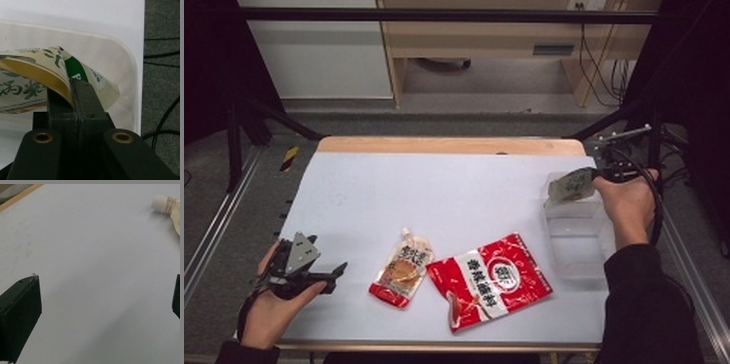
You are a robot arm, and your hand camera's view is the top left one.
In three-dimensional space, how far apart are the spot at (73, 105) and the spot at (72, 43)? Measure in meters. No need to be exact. 0.11 m
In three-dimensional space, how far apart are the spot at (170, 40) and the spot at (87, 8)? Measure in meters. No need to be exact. 0.86 m
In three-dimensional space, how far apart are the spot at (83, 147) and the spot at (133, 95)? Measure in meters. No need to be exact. 0.11 m
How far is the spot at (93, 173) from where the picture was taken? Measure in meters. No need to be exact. 0.08 m
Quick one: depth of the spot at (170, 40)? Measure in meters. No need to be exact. 1.08 m
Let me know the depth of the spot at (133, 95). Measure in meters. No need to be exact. 0.19 m
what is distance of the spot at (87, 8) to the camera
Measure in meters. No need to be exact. 0.30 m
